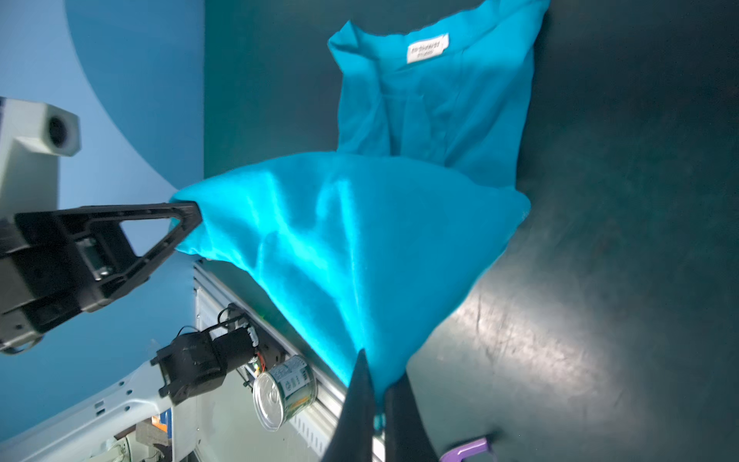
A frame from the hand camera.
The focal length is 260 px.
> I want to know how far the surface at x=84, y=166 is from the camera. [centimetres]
about 48.8 centimetres
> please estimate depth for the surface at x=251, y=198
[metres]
about 0.180 metres
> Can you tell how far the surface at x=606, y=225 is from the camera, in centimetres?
about 18.7 centimetres
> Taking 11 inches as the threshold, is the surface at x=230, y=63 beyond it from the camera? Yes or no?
yes
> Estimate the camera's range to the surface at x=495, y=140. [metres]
about 0.221 metres
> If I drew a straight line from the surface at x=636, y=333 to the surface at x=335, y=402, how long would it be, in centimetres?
about 35.5 centimetres
